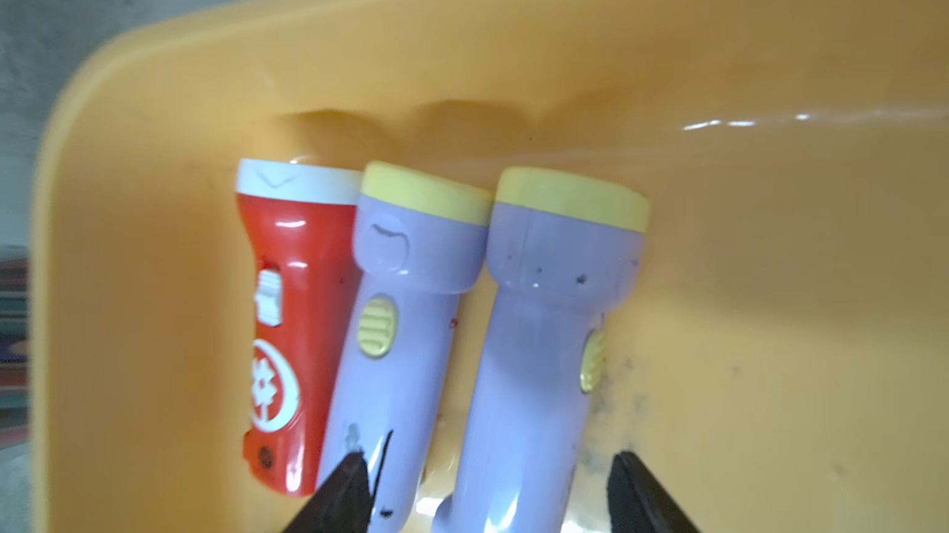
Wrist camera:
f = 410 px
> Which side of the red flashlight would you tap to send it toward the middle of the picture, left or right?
left
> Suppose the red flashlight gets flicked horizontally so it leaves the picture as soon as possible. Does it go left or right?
left
